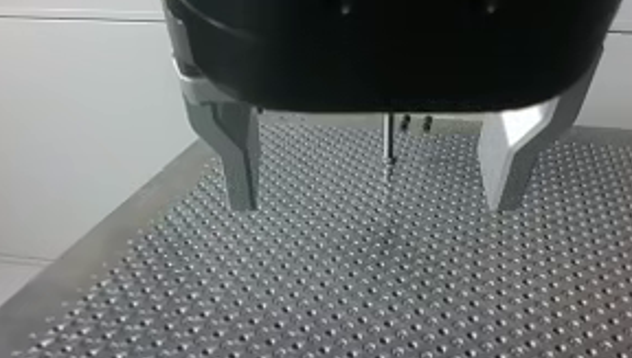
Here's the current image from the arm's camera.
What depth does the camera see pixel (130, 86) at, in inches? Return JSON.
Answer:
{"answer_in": 60.3}
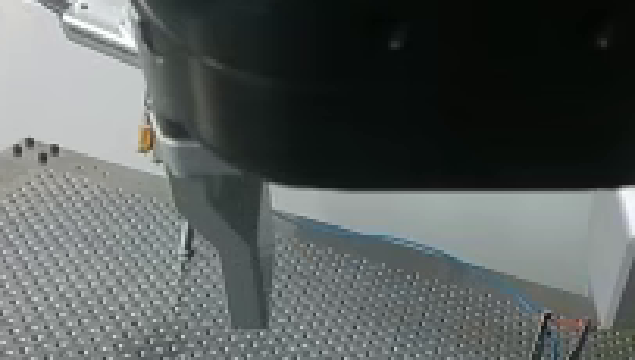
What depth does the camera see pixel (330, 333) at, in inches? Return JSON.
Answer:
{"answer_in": 34.5}
